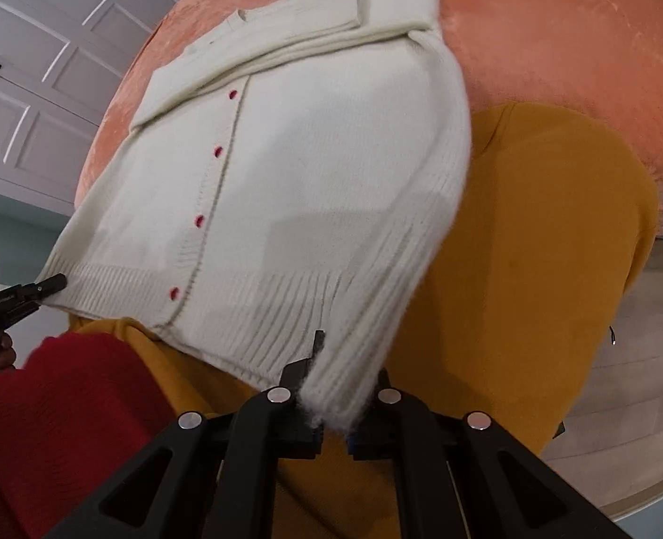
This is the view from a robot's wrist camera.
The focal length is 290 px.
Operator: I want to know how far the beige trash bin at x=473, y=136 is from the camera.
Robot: I don't see the beige trash bin anywhere in the frame.
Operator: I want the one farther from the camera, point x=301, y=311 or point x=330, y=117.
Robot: Point x=330, y=117 is further.
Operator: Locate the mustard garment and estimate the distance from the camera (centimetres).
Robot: x=524, y=241, 13.5 centimeters
